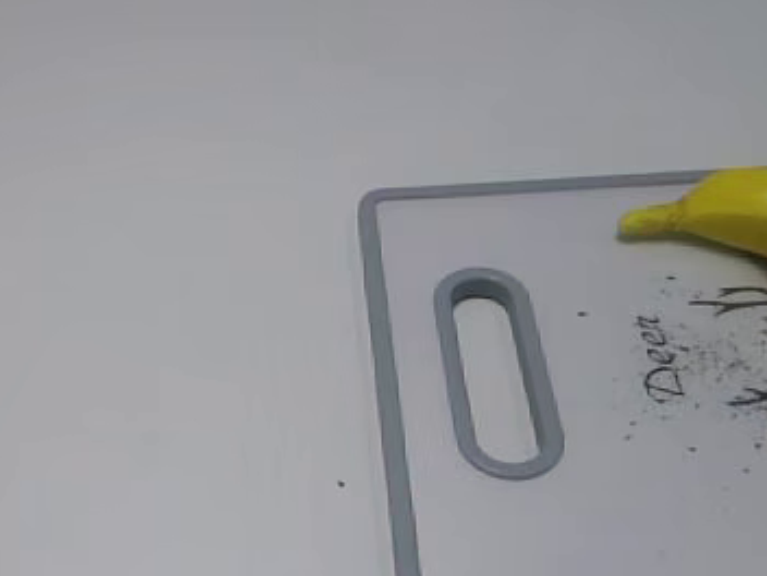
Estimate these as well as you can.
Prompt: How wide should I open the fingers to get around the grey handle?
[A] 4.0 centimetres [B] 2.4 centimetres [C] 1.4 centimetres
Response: [A]

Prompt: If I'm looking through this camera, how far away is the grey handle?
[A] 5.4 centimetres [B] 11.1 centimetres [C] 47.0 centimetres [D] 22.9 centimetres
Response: [C]

